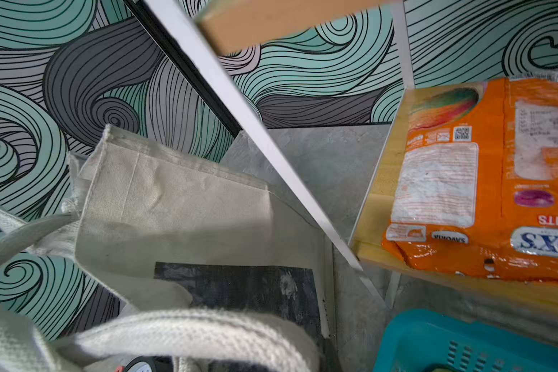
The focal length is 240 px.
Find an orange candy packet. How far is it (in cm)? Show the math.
Location: (513, 178)
Edges: (510, 280), (530, 78)
Apparent span = sqrt((530 - 510)**2 + (280 - 78)**2) = 203 px
Physical span ~ 13.7 cm
Depth = focal length * physical span / apparent span = 240 * 13.7 / 203 = 16.2 cm
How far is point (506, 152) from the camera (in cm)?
16.3
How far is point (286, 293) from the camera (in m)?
0.264
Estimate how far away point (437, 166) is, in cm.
18.3
